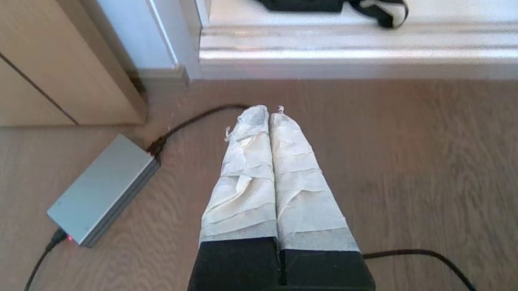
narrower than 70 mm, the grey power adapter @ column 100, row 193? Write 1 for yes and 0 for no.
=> 0
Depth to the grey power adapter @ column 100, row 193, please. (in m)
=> 0.713 m
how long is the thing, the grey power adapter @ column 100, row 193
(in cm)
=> 21.7 cm
